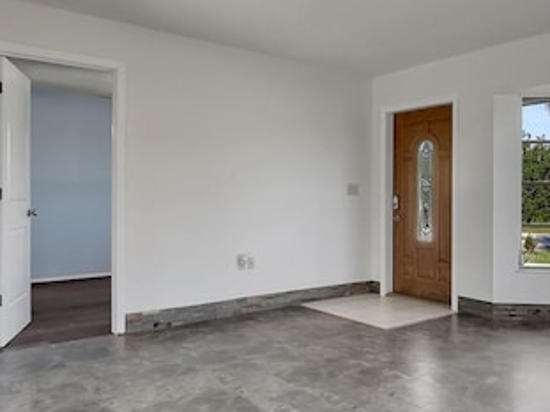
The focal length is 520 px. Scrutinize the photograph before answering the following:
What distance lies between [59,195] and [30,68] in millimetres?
2194

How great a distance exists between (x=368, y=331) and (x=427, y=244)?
176 cm

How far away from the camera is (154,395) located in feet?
10.4

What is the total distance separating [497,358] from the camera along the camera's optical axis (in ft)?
11.7

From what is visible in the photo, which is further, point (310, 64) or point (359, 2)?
point (310, 64)

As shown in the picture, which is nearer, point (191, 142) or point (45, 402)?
point (45, 402)

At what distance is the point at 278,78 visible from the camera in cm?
561

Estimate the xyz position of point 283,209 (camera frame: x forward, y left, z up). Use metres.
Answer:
(5.62, -0.13, -0.05)

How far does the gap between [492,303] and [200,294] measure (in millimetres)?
2820

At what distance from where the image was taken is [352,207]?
614cm

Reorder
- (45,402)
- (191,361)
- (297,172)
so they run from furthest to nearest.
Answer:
(297,172) → (191,361) → (45,402)

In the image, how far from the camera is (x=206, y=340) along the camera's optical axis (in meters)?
4.36

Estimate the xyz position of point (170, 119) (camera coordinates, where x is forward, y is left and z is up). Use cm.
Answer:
(494, 89, 76)

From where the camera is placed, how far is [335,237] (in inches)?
236

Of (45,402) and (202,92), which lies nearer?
(45,402)

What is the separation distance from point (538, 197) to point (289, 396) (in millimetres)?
3277

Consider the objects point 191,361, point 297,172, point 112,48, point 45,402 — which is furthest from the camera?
point 297,172

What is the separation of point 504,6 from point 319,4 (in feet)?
4.64

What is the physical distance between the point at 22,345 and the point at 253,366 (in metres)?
1.93

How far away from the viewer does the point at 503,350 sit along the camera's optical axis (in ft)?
12.3

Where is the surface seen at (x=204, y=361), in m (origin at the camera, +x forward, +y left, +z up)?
(3.79, 0.48, -1.12)

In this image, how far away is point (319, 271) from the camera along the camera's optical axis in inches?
231

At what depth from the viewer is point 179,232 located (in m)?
4.97
